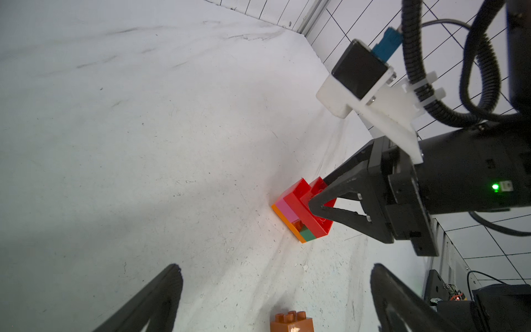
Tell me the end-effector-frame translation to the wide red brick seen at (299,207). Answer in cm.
right by 2.9, down by 5.2 and forward by 11.5

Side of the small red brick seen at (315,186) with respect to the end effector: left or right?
right

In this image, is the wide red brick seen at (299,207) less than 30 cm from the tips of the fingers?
Yes.

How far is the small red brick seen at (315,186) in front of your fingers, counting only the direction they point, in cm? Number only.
12.0

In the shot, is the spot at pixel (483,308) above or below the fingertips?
Below.

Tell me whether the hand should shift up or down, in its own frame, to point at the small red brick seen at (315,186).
down

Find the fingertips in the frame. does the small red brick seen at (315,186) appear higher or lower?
Higher.

